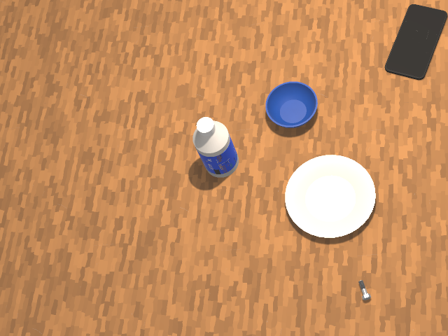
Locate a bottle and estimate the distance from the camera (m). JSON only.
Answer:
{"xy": [215, 148], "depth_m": 1.383}

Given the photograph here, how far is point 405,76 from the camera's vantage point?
1491 millimetres

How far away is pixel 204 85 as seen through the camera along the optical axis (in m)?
1.57

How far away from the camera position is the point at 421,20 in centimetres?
152.8

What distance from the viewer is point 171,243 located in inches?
56.75

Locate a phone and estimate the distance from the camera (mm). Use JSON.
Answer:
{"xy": [416, 41], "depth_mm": 1511}

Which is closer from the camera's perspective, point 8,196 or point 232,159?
point 232,159

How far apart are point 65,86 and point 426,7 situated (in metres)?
0.73

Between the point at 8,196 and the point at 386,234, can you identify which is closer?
the point at 386,234

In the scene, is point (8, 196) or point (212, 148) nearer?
point (212, 148)

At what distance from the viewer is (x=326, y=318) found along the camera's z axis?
1.33 metres

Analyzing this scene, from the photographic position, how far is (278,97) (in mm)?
1510

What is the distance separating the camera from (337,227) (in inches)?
54.44

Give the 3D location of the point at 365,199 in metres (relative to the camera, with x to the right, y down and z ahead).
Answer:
(0.245, 0.054, 1.393)

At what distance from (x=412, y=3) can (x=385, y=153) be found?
1.074 feet

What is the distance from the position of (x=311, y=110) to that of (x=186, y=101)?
0.813ft

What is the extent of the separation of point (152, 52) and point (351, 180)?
49.4 cm

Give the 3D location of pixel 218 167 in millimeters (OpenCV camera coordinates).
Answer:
(-9, -1, 1440)

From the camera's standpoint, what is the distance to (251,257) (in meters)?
1.40
